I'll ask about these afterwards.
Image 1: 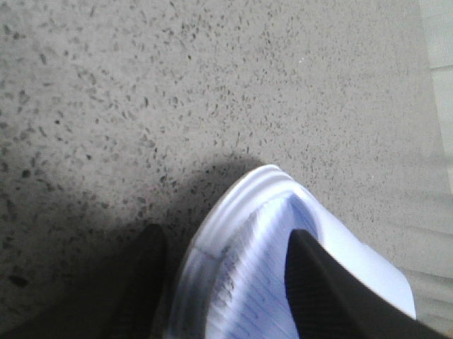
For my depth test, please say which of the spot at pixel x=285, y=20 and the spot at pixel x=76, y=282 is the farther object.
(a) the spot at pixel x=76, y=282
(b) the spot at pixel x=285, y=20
b

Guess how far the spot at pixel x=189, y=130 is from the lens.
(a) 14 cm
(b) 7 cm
a

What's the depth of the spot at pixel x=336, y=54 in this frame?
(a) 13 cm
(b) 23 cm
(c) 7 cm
b

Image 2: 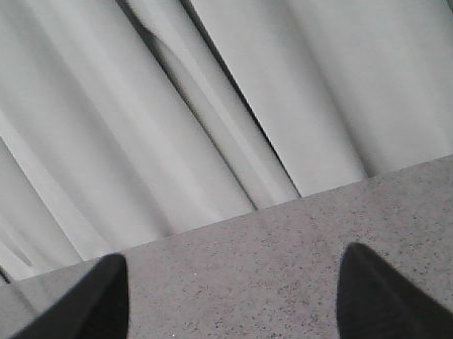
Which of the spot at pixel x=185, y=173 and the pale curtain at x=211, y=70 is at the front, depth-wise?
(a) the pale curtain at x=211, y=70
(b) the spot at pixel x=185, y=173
a

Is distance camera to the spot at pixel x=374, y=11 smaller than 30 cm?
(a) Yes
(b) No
b

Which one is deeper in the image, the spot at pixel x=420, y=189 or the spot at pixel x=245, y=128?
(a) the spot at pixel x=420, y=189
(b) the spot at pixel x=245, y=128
b

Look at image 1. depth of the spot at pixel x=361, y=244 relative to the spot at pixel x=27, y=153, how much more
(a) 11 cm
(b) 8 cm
b

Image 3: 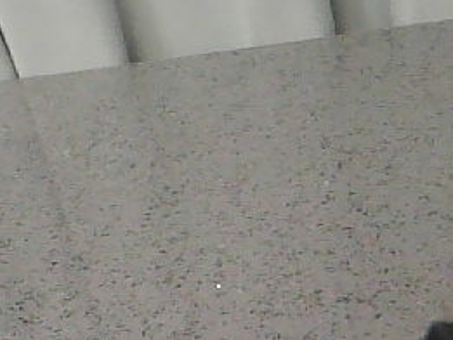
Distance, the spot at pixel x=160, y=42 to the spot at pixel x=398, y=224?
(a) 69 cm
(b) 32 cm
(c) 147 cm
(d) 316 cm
b

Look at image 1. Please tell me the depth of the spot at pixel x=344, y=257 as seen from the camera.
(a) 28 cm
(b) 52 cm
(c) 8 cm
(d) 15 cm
d

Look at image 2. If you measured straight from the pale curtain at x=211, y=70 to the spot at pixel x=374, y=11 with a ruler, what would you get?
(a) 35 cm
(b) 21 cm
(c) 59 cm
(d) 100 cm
b

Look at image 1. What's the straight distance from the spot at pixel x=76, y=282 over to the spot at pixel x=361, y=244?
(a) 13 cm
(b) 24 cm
a

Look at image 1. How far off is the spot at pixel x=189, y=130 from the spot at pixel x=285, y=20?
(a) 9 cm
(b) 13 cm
a

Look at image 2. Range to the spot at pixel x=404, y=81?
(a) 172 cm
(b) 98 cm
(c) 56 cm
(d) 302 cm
c

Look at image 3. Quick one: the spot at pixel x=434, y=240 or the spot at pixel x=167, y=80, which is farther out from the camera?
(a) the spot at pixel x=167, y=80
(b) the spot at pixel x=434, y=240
a

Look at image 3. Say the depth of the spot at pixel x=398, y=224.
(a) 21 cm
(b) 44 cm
b

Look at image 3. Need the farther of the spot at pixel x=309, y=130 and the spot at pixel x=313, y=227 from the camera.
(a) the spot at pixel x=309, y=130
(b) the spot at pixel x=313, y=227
a

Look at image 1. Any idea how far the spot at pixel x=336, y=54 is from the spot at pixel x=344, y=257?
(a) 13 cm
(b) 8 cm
a

